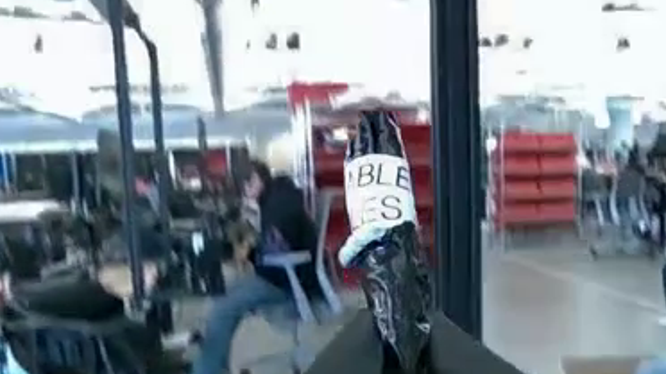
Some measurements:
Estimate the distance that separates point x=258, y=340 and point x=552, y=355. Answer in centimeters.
The distance separating point x=258, y=340 and point x=552, y=355 is roughly 178.1 centimeters.

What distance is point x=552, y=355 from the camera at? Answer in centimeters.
From the lens, point x=552, y=355 is about 316.4 centimeters away.

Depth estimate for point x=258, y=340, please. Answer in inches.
The distance from the camera to point x=258, y=340 is 144.0 inches.

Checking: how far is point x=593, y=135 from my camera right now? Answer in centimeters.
The estimated depth of point x=593, y=135 from the camera is 491.1 centimeters.

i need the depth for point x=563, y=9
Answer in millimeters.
The depth of point x=563, y=9 is 4597 millimeters.

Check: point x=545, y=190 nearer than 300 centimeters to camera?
no

